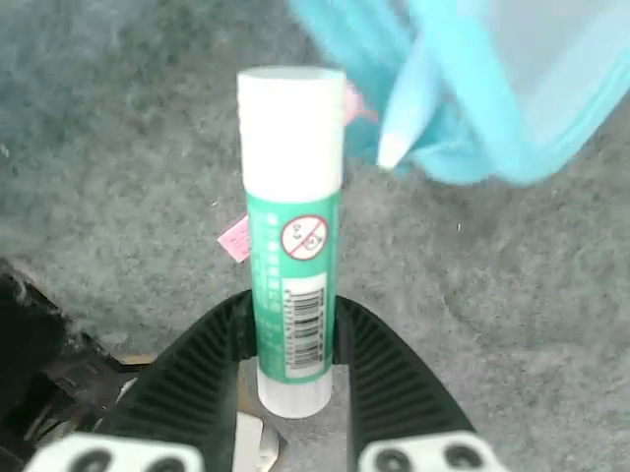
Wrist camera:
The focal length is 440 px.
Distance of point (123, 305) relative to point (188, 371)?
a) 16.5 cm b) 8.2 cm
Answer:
a) 16.5 cm
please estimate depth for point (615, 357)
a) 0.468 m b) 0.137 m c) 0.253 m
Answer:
c) 0.253 m
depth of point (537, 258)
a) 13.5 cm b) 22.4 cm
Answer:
b) 22.4 cm
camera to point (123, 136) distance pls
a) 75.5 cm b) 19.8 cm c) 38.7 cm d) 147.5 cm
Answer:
b) 19.8 cm
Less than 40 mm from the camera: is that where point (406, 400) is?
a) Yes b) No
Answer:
b) No
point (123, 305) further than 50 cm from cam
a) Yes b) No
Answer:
b) No
